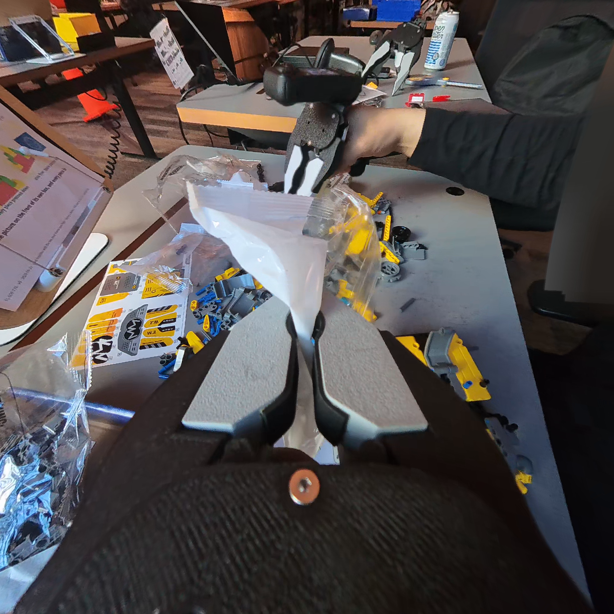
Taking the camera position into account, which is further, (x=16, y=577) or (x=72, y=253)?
(x=72, y=253)

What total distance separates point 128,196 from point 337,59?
2.165 ft

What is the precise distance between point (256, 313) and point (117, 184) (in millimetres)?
2409

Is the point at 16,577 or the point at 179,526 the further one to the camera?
the point at 16,577

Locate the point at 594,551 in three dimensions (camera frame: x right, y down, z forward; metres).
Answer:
(0.224, 0.190, 0.200)

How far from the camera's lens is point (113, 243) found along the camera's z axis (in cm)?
44.2

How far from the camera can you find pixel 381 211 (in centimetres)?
48.4

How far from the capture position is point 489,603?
38 mm

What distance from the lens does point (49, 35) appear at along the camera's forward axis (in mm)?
1274

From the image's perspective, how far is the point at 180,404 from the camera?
0.07 metres

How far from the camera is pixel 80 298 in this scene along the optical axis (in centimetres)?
36.5

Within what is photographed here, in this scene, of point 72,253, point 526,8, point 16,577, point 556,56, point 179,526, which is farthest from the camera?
point 526,8

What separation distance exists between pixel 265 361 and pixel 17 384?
0.733ft

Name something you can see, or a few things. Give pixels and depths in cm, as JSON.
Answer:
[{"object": "grey table", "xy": [448, 265], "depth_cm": 39.7}, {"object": "wooden board", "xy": [40, 212], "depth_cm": 31.4}, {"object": "plastic bag", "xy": [265, 239], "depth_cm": 9.8}, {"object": "yellow part-built model", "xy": [445, 362], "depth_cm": 25.8}, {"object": "sticker sheet", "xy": [133, 318], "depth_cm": 34.2}]

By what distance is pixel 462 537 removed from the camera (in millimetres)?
44

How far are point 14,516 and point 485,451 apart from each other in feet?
0.96

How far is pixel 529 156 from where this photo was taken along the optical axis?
0.34 metres

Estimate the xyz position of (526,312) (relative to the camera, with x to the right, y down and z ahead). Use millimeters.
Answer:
(995, 24, 1169)
